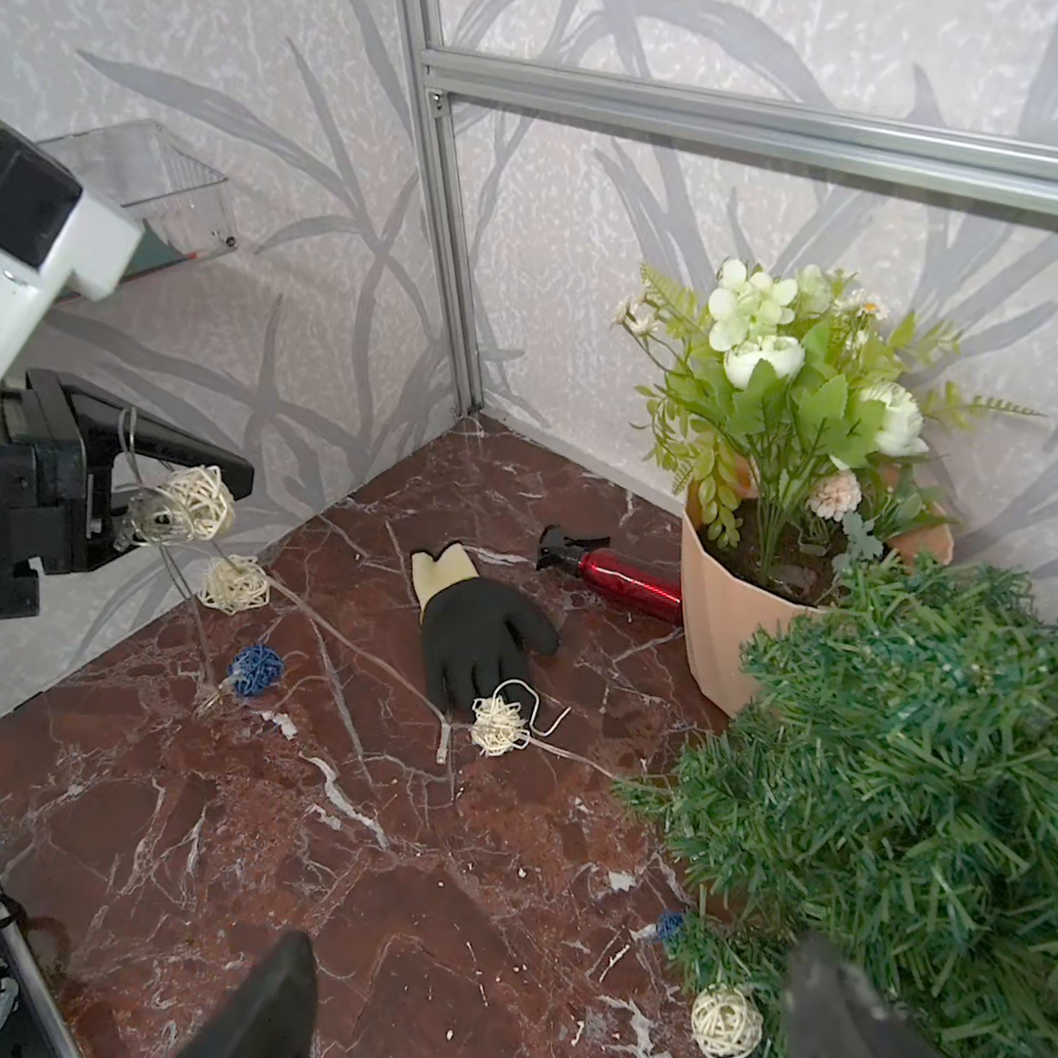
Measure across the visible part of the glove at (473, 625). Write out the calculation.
True size ≈ 12.3 cm
Opposite edges: (422, 632), (546, 617)
Size in pixels = √((546 − 422)² + (632 − 617)²) = 125 px
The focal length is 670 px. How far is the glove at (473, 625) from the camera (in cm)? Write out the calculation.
Distance from the camera = focal length × true size ÷ size in pixels = 670 × 12.3 ÷ 125 = 65.9 cm
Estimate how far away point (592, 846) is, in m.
0.55
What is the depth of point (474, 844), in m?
0.55
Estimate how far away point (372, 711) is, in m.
0.64
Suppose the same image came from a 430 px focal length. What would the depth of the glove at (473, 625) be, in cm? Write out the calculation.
Distance from the camera = focal length × true size ÷ size in pixels = 430 × 12.3 ÷ 125 = 42.3 cm
